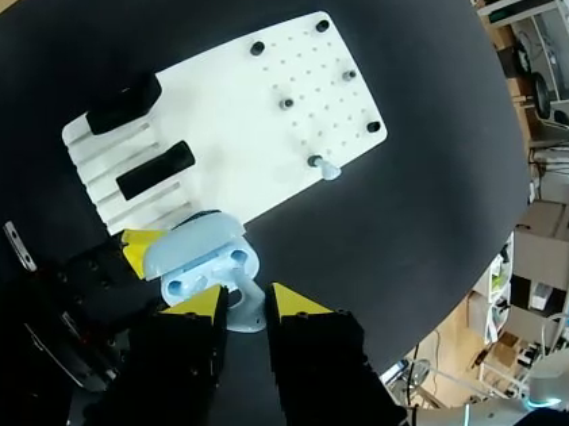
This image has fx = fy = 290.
Question: Is the white board at (x=219, y=104)'s width bigger than 7cm? True or false?
Answer: True.

